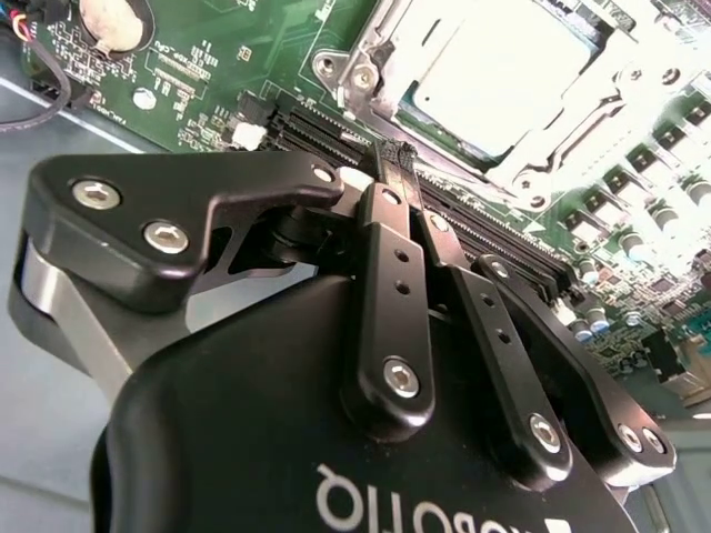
If you measured straight from the round coin battery near [112, 22] to the spot at pixel [594, 395] with a ruler, what would you get? (in millimetres) Roughly is fine.
=> 176
If you measured straight from the spot at pixel [328, 301] to the spot at pixel [261, 384] with a ruler, what would you get? (in millimetres) Roughly is fine.
=> 26
If you measured straight from the spot at pixel [126, 376] to the spot at pixel [158, 335] with a ruler, what would you get? (in millimetres) Roughly is fine.
=> 8
If you measured straight from the spot at pixel [450, 93] to the spot at pixel [636, 386] with a ruler, what would you get? (in millimetres) Roughly is fine.
=> 183
Say the depth of the round coin battery near [112, 22]. (in millimetres) Roughly is fine.
=> 141
How much larger is the depth of the spot at pixel [636, 386] than that of the spot at pixel [594, 395]? (in millimetres) Roughly is fine.
=> 126
Report the depth value at the spot at pixel [328, 301]. (in millimetres) Roughly is fine.
=> 87
Which is closer to the camera if you compare the spot at pixel [261, 384] and the spot at pixel [450, 93]?
=> spot at pixel [261, 384]
